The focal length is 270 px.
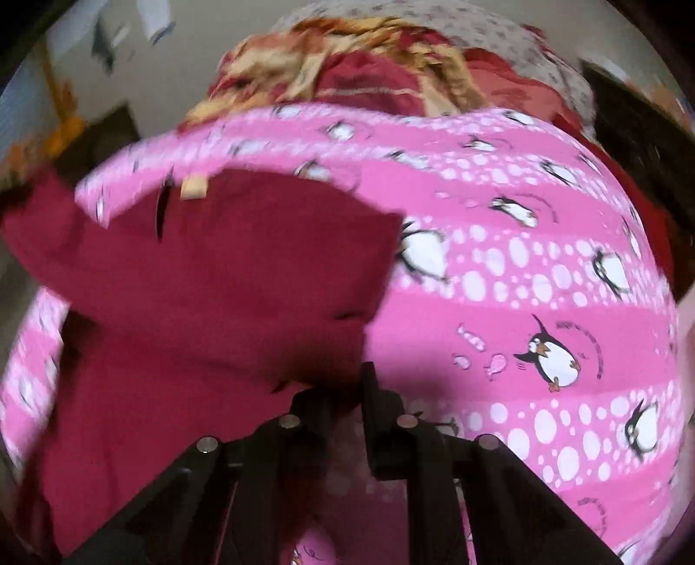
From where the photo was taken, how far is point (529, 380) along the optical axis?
0.15 meters

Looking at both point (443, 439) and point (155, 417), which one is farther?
point (155, 417)

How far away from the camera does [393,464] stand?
0.07m

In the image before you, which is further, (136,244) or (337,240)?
(136,244)

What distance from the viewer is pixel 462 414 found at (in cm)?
14.7

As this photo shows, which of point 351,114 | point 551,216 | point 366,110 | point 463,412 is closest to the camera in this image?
point 463,412

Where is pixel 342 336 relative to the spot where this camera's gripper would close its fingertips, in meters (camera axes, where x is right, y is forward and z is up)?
(-0.001, 0.024, 0.015)

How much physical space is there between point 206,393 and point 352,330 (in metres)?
0.10

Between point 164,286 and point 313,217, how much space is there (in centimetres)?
14.3

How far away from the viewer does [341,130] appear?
0.30 metres

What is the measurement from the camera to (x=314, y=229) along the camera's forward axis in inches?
7.49

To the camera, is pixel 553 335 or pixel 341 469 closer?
pixel 341 469

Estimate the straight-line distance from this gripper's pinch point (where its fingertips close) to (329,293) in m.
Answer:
0.06

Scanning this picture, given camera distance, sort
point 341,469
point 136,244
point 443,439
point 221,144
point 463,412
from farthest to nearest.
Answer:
point 221,144 > point 136,244 > point 463,412 > point 341,469 > point 443,439

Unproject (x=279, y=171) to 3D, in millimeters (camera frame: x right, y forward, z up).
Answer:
(-55, 210, 112)

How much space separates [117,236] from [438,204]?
0.36 m

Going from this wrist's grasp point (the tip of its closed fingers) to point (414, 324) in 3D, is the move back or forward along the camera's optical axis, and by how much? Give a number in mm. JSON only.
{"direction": "forward", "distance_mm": 48}

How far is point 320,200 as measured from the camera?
19.6cm

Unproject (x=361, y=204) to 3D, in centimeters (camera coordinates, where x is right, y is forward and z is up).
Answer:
(1.4, 19.2, 7.1)

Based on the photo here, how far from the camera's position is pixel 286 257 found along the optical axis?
187mm

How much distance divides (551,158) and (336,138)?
27.9 centimetres

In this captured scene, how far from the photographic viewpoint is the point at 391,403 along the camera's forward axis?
0.295 feet

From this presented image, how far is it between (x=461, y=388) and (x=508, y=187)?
0.21 meters

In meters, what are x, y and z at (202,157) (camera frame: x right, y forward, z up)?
(-0.175, 0.266, 0.177)

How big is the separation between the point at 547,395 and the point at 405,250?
0.15m

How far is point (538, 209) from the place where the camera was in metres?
0.19

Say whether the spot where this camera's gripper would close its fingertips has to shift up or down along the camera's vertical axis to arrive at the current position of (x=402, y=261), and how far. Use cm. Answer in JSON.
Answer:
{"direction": "up", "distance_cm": 6.5}
